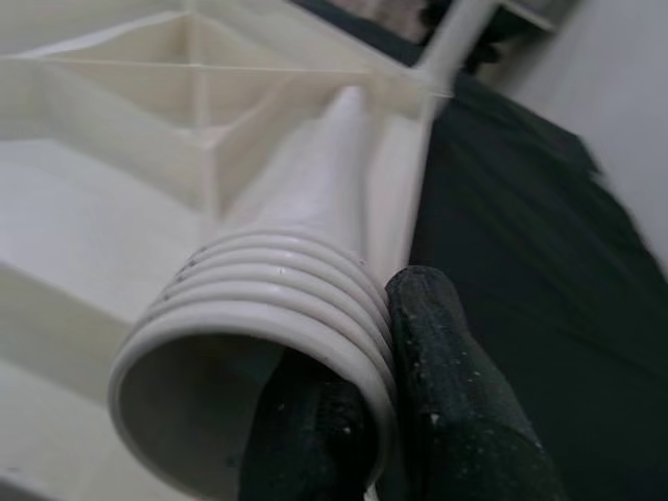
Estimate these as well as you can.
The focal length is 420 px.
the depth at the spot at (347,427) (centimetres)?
~5.5 cm
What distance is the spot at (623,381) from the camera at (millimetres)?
~292 mm
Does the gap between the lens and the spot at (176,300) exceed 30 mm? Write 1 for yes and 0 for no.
1
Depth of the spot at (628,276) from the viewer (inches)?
~16.1 in
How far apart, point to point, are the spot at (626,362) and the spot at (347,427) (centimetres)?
~33.7 cm
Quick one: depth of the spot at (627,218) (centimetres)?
~52.1 cm
